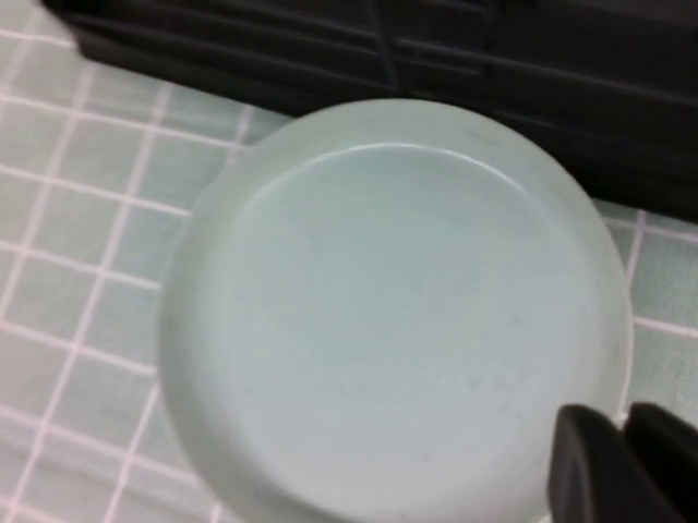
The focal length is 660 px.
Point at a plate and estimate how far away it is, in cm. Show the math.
Position in the image: (394, 293)
Endpoints: (160, 311), (629, 311)
Apparent size = 629 - 160 = 469 px
True size ~ 20.5 cm
Distance from the camera = focal length * true size / apparent size = 660 * 20.5 / 469 = 28.8 cm
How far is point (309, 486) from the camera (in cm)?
29.0
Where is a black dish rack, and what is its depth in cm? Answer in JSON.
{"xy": [592, 78], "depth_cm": 29.9}
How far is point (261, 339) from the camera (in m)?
0.310
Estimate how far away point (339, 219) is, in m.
0.303
